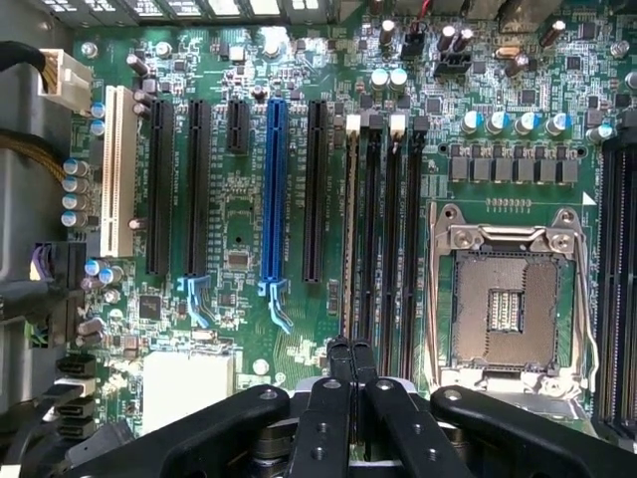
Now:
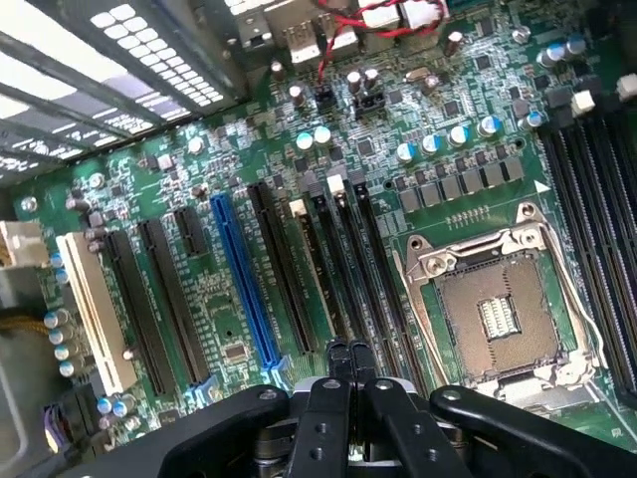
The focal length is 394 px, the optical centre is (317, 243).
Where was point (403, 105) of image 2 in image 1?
[483, 77]
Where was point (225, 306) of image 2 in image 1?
[244, 212]
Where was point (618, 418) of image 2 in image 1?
hidden
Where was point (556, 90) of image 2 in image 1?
[634, 112]
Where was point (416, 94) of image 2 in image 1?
[499, 71]
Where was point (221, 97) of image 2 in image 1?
[316, 6]
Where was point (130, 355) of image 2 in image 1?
[137, 224]
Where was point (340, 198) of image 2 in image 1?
[395, 143]
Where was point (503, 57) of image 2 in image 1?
[594, 64]
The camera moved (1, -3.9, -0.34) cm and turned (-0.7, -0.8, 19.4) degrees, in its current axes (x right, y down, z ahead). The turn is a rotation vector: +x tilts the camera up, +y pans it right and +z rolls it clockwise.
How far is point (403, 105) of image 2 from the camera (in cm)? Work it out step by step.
Match in image 1: (483, 77)
Lens distortion: small
Without the rotation = (483, 77) rotated by (0.7, 0.8, -19.4) degrees = (424, 23)
Shift in y = 23 − 105 = -82 px
Pixels from centre = 23 − 243 = -220 px
Depth = (focal length × move down − pixels from centre × move ahead) ÷ shift = (394 × (-3.9) − (-220) × (-0.34)) ÷ (-82) = (-1536.6 − 74.8) ÷ (-82) = -1611.4 ÷ (-82) = 19.7 cm
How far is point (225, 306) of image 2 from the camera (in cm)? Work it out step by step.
Match in image 1: (244, 212)
Lens distortion: small
Without the rotation = (244, 212) rotated by (0.7, 0.8, -19.4) degrees = (243, 232)
Shift in y = 232 − 306 = -74 px
Pixels from centre = 232 − 243 = -11 px
Depth = (focal length × move down − pixels from centre × move ahead) ÷ shift = (394 × (-3.9) − (-11) × (-0.34)) ÷ (-74) = (-1536.6 − 3.74) ÷ (-74) = -1540.34 ÷ (-74) = 20.8 cm
